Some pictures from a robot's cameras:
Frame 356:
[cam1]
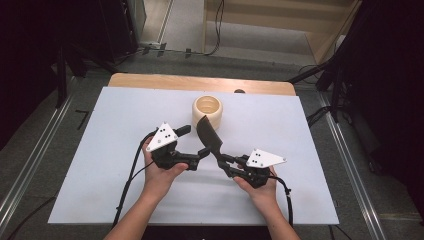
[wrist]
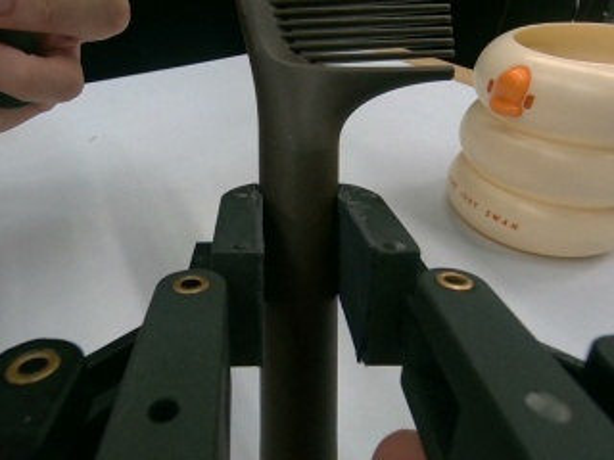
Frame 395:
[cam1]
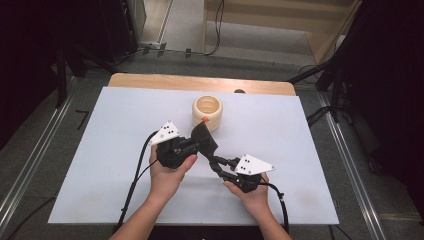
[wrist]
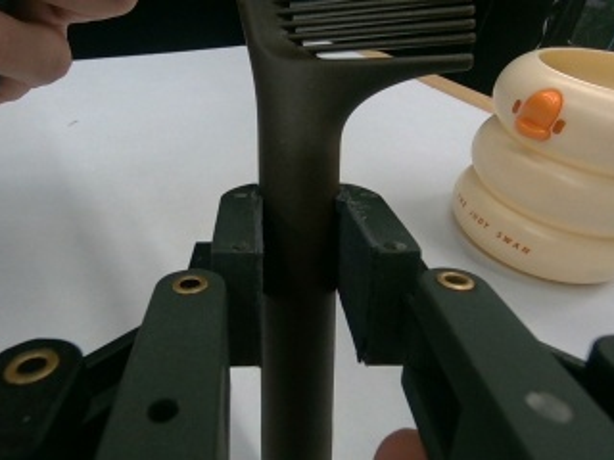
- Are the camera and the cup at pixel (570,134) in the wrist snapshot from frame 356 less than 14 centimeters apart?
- nope
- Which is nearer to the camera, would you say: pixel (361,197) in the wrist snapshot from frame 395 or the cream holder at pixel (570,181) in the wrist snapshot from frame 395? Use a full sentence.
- Checking pixel (361,197) in the wrist snapshot from frame 395 against the cream holder at pixel (570,181) in the wrist snapshot from frame 395, the one with less depth is pixel (361,197) in the wrist snapshot from frame 395.
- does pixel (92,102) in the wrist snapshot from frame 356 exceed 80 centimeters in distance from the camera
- nope
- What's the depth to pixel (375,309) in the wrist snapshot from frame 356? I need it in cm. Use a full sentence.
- The range from the camera to pixel (375,309) in the wrist snapshot from frame 356 is 7.8 centimeters.
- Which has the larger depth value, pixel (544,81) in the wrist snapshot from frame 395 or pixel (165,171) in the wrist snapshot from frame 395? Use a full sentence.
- Of the pair pixel (544,81) in the wrist snapshot from frame 395 and pixel (165,171) in the wrist snapshot from frame 395, the one farther out is pixel (165,171) in the wrist snapshot from frame 395.
